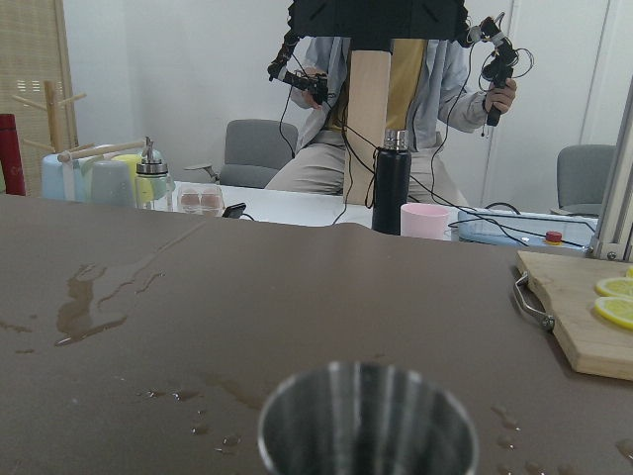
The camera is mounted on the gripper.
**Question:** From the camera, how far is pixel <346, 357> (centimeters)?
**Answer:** ~35.2 cm

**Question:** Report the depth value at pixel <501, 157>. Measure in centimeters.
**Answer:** ~239.3 cm

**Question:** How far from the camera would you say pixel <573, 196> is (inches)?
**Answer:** ~76.2 in

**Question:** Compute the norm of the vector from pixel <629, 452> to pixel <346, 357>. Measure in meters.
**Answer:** ~0.185 m

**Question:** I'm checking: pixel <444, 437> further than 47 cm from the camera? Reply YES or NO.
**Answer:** NO

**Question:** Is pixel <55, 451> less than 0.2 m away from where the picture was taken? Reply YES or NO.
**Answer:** NO

